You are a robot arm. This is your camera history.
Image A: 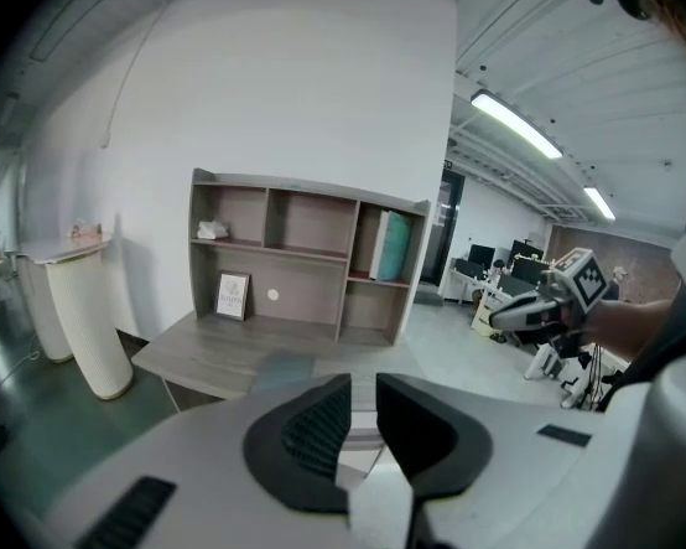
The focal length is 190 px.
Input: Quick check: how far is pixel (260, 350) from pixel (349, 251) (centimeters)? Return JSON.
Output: {"answer_cm": 47.7}
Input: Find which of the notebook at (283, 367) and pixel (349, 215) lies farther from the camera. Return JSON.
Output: {"answer": "pixel (349, 215)"}
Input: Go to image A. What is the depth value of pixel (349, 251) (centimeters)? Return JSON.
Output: {"answer_cm": 65.2}
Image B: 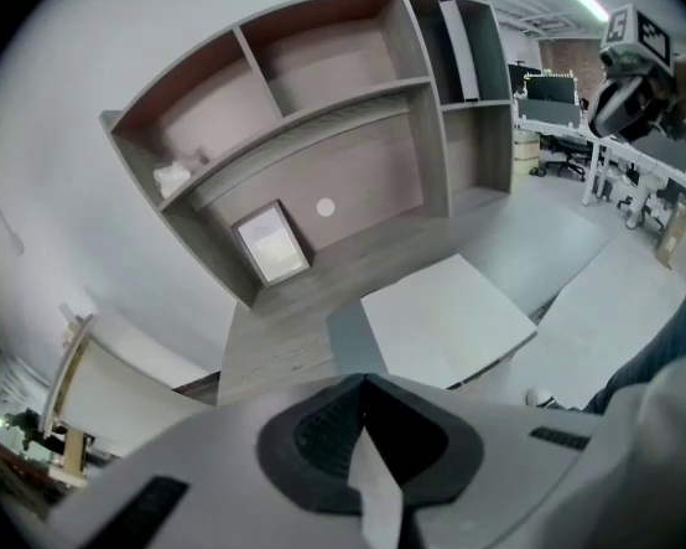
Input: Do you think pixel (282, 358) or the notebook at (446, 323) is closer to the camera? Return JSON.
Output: {"answer": "notebook at (446, 323)"}
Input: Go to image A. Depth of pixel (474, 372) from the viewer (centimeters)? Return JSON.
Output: {"answer_cm": 156.3}
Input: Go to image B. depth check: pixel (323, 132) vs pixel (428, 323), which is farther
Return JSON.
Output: {"answer": "pixel (323, 132)"}
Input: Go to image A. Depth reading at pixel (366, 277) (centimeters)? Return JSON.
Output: {"answer_cm": 71.7}
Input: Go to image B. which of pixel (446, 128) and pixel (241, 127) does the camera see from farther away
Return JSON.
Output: {"answer": "pixel (446, 128)"}
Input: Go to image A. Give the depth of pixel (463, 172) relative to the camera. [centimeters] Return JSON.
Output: {"answer_cm": 294.7}
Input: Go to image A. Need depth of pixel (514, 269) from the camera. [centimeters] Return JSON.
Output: {"answer_cm": 193.8}
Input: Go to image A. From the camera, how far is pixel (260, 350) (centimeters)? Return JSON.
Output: {"answer_cm": 61.7}
